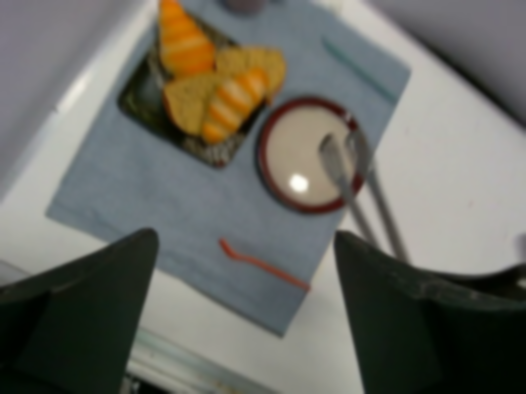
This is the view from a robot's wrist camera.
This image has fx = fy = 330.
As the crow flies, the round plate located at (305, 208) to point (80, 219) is 34.5 cm.
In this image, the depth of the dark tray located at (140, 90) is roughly 48.2 cm.
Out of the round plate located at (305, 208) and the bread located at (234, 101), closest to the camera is the bread.
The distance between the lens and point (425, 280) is 8.8 cm.
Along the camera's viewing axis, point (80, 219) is 45.7 cm out.
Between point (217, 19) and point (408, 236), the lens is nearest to point (217, 19).
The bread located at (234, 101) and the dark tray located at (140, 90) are 14.9 cm apart.
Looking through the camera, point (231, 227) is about 51.7 cm away.
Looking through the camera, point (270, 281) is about 53.1 cm away.
